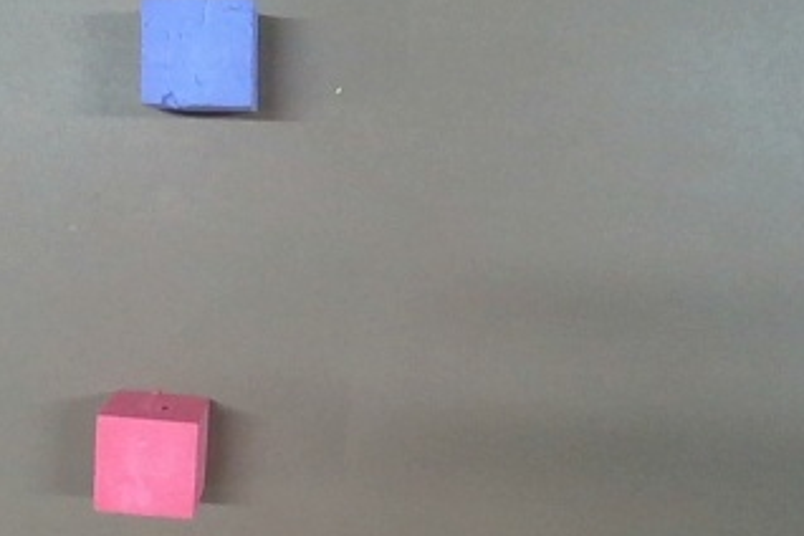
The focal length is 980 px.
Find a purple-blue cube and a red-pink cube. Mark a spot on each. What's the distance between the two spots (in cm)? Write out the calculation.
Purple-blue cube: at (203, 51), depth ≈ 53.4 cm
Red-pink cube: at (150, 456), depth ≈ 57.4 cm
Difference across the image ≈ 22.8 cm
Depth difference = 57.4 - 53.4 = 4.0 cm
Distance = √(difference across the image² + depth difference²) = √(22.8² + 4.0²) = 23.1 cm
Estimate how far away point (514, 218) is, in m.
0.600
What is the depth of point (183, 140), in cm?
60.0
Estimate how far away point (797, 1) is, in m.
0.572
